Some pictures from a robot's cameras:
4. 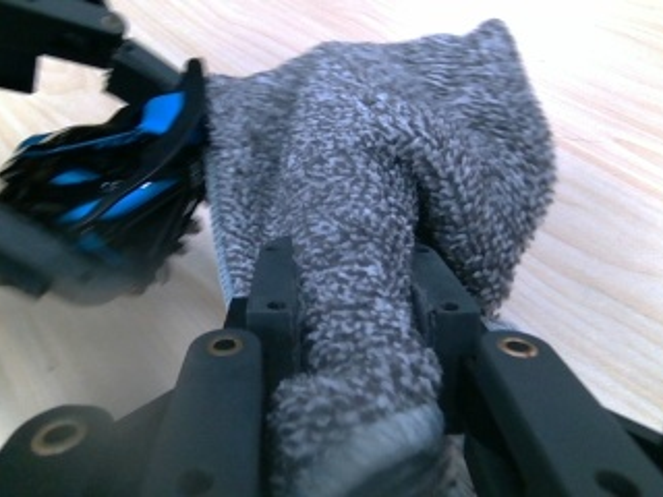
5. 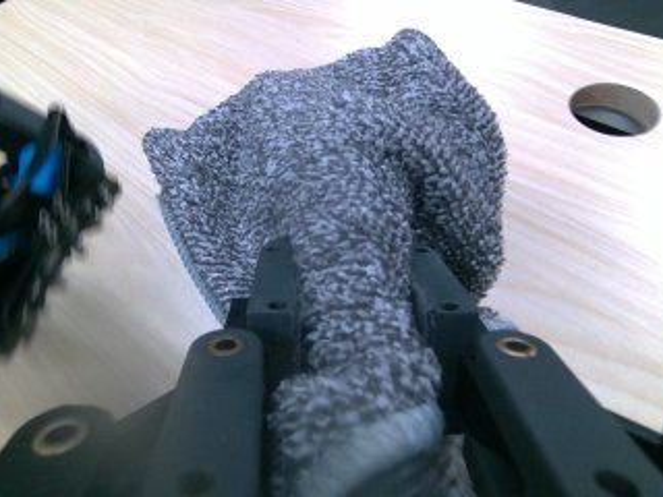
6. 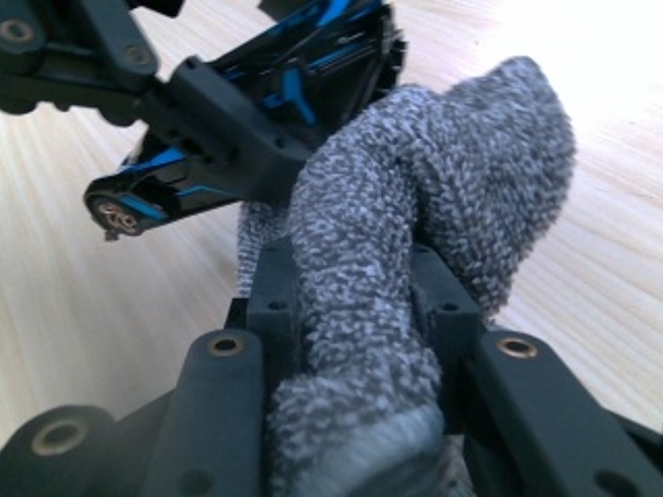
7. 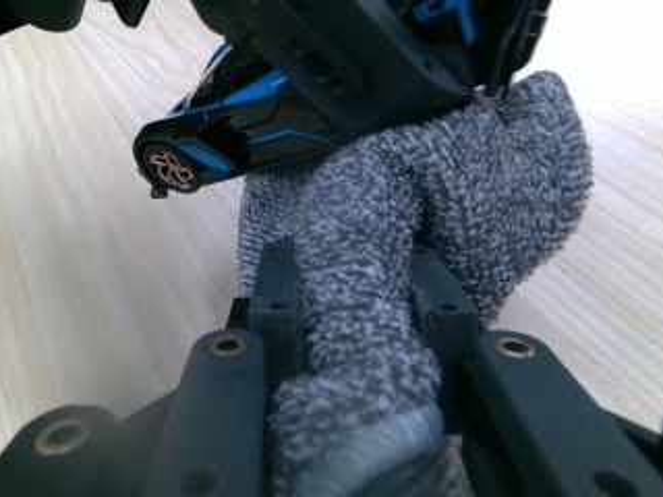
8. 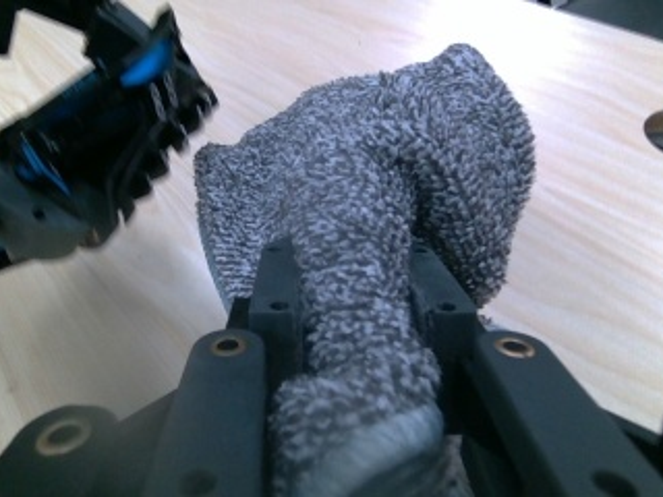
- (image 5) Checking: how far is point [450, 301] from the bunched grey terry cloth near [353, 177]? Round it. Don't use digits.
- three centimetres
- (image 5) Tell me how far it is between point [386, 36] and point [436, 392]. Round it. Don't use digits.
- thirty-four centimetres
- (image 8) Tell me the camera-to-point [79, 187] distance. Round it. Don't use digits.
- eleven centimetres
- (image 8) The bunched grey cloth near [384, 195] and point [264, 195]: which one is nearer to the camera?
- the bunched grey cloth near [384, 195]
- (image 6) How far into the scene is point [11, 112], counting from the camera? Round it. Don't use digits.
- ten centimetres
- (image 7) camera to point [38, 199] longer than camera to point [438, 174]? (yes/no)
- yes
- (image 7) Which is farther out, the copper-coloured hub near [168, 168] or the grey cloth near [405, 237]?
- the copper-coloured hub
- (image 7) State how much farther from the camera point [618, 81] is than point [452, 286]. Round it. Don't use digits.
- eighteen centimetres
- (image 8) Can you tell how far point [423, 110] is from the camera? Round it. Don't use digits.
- ten centimetres
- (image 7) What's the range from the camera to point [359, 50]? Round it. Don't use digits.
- eight centimetres
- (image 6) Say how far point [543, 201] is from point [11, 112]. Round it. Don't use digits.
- twelve centimetres
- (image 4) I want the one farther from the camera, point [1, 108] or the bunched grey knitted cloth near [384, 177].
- point [1, 108]
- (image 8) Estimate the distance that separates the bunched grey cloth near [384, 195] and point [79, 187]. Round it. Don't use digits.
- seven centimetres
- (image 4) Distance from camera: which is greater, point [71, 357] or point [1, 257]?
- point [71, 357]
